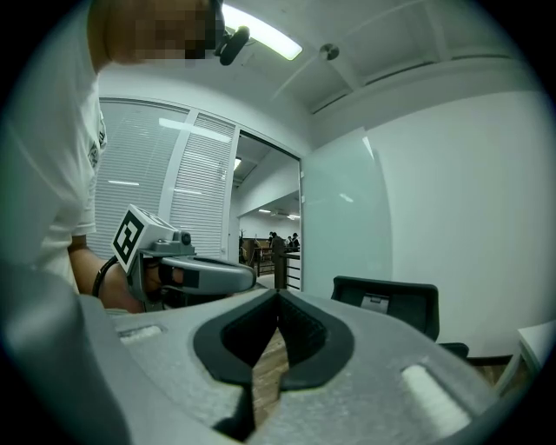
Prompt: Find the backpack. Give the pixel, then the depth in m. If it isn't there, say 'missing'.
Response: missing

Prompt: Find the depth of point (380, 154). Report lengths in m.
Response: In camera coordinates, point (380, 154) has a depth of 1.24 meters.

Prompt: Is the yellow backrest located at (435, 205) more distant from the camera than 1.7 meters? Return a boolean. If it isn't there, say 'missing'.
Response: missing

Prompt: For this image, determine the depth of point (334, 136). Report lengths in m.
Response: The scene depth at point (334, 136) is 1.97 meters.

